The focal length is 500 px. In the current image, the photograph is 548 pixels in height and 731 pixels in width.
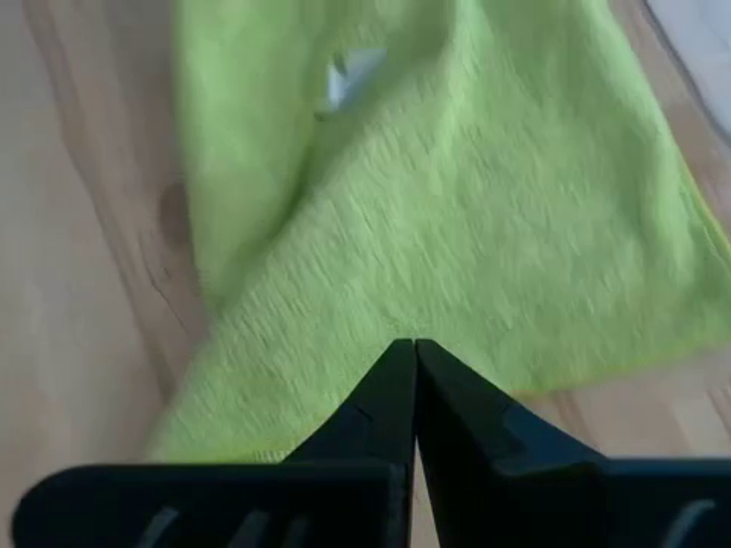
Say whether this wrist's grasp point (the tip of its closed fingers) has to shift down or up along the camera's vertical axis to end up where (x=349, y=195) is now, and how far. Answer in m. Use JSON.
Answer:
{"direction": "up", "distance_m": 0.049}

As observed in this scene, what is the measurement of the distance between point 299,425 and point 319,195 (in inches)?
3.32

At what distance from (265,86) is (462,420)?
0.619 ft

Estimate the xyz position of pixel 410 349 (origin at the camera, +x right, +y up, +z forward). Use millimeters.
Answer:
(9, -15, 98)

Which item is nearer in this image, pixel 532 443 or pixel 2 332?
pixel 532 443

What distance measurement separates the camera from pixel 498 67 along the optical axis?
0.220 meters

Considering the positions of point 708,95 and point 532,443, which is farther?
point 708,95

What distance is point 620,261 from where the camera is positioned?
0.209m

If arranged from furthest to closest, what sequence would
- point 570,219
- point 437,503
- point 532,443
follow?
point 570,219 → point 437,503 → point 532,443

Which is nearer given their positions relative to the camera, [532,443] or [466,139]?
[532,443]

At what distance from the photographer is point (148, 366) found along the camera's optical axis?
0.610ft

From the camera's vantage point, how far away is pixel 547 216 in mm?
209

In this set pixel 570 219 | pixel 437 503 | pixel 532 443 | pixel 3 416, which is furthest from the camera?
pixel 570 219

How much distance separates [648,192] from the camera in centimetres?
21.0

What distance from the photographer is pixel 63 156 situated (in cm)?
20.3

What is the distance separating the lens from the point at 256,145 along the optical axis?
0.210 m

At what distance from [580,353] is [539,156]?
85mm

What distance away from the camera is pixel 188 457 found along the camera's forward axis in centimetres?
17.3

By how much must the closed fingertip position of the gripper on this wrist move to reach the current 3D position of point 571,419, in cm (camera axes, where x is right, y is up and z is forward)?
(7.0, -3.8, 8.3)

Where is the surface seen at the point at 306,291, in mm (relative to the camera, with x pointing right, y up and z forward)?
(-21, -6, 180)

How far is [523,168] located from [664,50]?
10.1 cm

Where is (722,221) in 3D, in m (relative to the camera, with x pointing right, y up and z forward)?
(0.158, 0.023, 0.217)

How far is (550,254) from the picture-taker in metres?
0.207

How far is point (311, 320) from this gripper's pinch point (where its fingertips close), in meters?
0.076

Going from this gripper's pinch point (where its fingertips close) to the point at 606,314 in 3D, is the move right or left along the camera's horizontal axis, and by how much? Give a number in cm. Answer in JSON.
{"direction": "right", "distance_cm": 8.9}

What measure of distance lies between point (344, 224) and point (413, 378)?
0.108m

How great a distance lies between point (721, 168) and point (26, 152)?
30.2 cm
